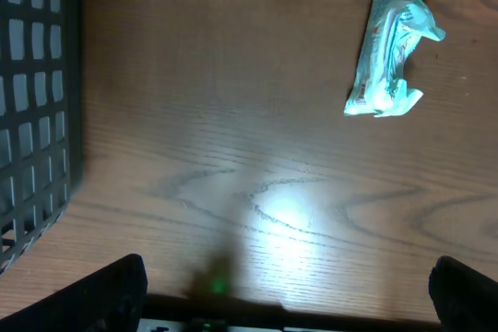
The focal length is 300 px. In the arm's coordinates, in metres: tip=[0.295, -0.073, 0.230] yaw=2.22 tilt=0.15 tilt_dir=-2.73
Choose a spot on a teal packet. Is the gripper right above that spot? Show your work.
Teal packet: at (401, 22)
Going straight down, the gripper lands at: (278, 129)
Error right in the picture: about 0.101 m
Error up in the picture: about 0.100 m
Picture right, in the arm's axes = (cos(yaw), sin(yaw)) = (cos(2.22), sin(2.22)) = (-0.605, 0.797)
Picture up, in the arm's axes = (-sin(yaw), cos(yaw)) = (-0.797, -0.605)
Move = error right * picture right + error up * picture up = 0.101 * (-0.605, 0.797) + 0.100 * (-0.797, -0.605) = (-0.141, 0.020) m
Target = tip + move = (0.295, -0.073) + (-0.141, 0.020) = (0.154, -0.053) m
Length of the move = sqrt((-0.141)^2 + 0.020^2) = 0.142 m
Lined up (within 0.02 m)? 0.142 >= 0.02, so no
